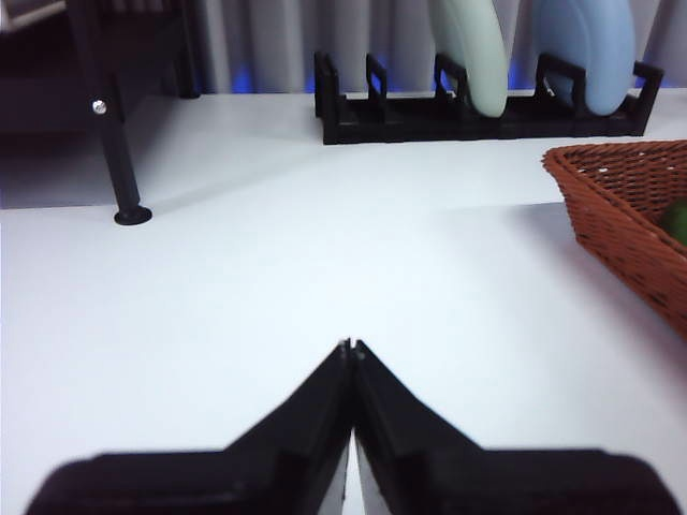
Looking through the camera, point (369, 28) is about 72.4 centimeters away.
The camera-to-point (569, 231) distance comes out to 40.2 centimeters.
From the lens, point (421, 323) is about 30.2 centimeters away.
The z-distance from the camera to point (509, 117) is 58.9 centimeters.
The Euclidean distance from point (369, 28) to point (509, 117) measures 27.2 centimeters.
